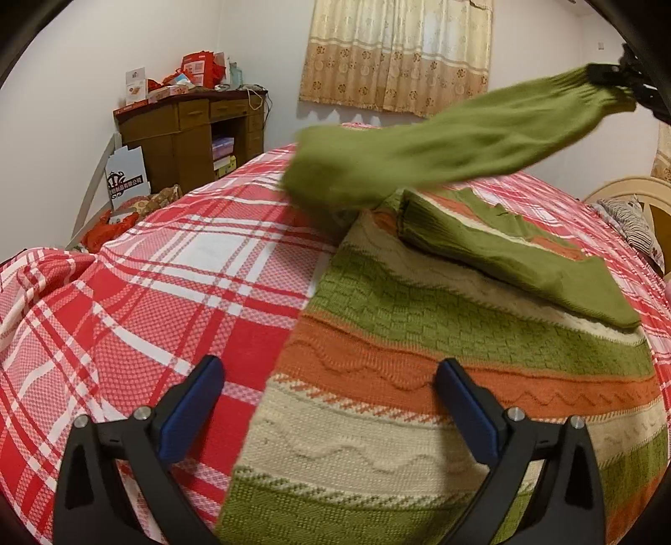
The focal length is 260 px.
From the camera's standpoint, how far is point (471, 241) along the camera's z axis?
0.701 feet

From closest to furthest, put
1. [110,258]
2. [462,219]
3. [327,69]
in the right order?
[110,258] → [462,219] → [327,69]

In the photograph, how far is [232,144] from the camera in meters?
1.649

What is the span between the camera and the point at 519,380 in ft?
0.353

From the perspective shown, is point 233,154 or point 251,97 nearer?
point 251,97

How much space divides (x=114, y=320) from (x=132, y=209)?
1.494 meters

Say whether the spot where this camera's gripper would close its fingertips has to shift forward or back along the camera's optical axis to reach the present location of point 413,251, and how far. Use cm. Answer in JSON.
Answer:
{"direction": "forward", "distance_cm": 4.8}

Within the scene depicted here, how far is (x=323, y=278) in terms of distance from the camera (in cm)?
13.8

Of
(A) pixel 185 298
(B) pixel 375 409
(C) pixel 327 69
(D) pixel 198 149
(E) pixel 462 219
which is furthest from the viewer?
(C) pixel 327 69

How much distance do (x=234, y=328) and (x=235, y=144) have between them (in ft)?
6.947

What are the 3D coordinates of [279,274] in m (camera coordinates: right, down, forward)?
(-0.029, -0.007, 0.154)

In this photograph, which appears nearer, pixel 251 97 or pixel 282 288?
pixel 282 288

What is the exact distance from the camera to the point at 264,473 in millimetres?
70

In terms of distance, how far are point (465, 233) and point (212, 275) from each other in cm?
22.4

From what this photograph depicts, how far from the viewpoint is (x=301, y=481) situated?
0.071 m

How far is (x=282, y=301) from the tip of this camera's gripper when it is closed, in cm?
3.7

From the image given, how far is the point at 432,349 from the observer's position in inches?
4.70

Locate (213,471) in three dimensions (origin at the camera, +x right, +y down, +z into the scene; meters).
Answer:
(-0.044, 0.071, 0.072)

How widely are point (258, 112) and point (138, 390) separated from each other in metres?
2.286

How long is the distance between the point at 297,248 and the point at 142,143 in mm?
1650

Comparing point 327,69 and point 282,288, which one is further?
point 327,69

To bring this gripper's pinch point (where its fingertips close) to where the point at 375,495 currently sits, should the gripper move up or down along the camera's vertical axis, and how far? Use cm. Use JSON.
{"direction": "down", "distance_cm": 4.2}

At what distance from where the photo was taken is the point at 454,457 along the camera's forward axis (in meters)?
0.080

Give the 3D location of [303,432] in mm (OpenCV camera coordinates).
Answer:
(-9, 54, 83)

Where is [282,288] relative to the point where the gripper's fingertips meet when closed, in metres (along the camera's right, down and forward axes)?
(-0.025, -0.033, 0.015)

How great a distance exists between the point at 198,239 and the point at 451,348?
0.188 meters

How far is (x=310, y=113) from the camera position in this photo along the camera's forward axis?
1843 mm
